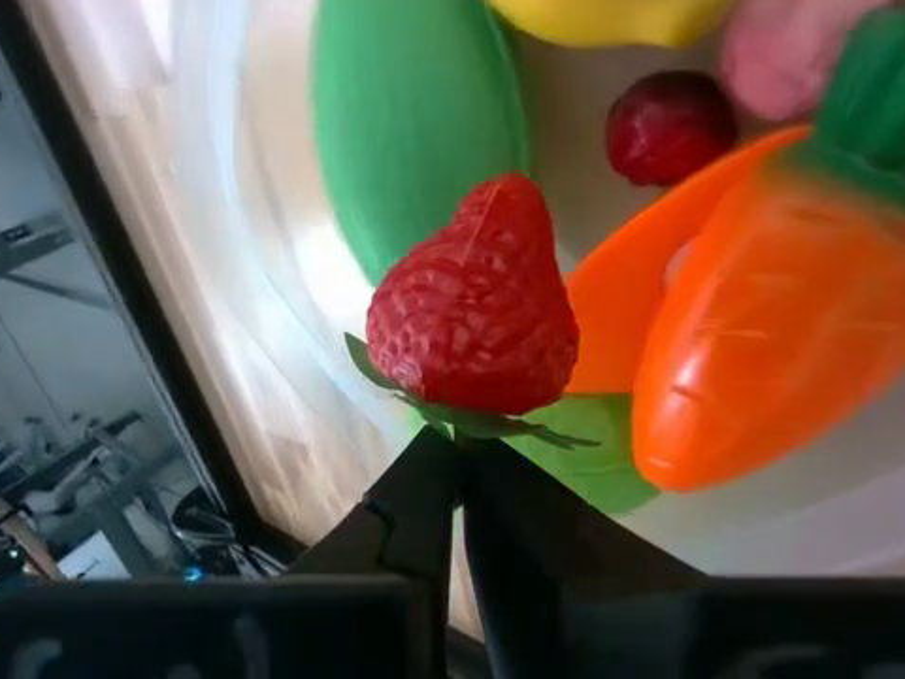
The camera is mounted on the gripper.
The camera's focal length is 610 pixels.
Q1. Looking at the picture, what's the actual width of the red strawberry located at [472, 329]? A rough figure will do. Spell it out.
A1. Three centimetres.

